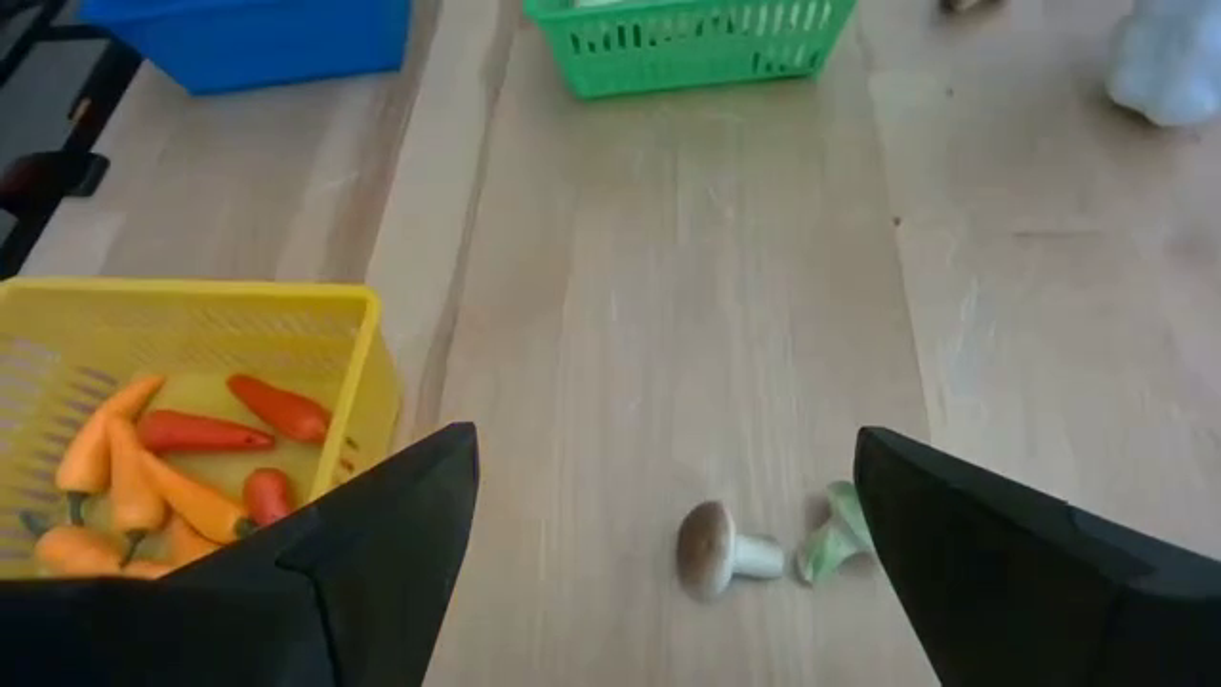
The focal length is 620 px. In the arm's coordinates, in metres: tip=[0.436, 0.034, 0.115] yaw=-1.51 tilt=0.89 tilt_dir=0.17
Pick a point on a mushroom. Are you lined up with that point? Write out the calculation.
Mushroom: at (722, 546)
Spot straight below the gripper: (687, 561)
Gap right in the picture ≈ 0.011 m
Gap up in the picture ≈ 0.003 m
Picture right, in the arm's axes = (cos(yaw), sin(yaw)) = (cos(-1.51), sin(-1.51)) = (0.061, -0.998)
Picture up, in the arm's axes = (-sin(yaw), cos(yaw)) = (0.998, 0.061)
Move = gap right × picture right + gap up × picture up = 0.011 × (0.061, -0.998) + 0.003 × (0.998, 0.061) = (0.004, -0.011) m
Target = tip + move = (0.436, 0.034) + (0.004, -0.011) = (0.440, 0.023) m
Length of the move = √(0.004² + (-0.011)²) = 0.012 m
Lined up (within 0.02 m)? 0.012 < 0.02, so yes
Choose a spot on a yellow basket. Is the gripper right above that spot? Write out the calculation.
Yellow basket: at (191, 327)
Spot straight below the gripper: (687, 561)
Gap right in the picture ≈ -0.181 m
Gap up in the picture ≈ 0.083 m
Picture right, in the arm's axes = (cos(yaw), sin(yaw)) = (cos(-1.51), sin(-1.51)) = (0.061, -0.998)
Picture up, in the arm's axes = (-sin(yaw), cos(yaw)) = (0.998, 0.061)
Move = gap right × picture right + gap up × picture up = -0.181 × (0.061, -0.998) + 0.083 × (0.998, 0.061) = (0.072, 0.186) m
Target = tip + move = (0.436, 0.034) + (0.072, 0.186) = (0.508, 0.220) m
Length of the move = √(0.072² + 0.186²) = 0.199 m
Lined up (within 0.02 m)? 0.199 ≥ 0.02, so no
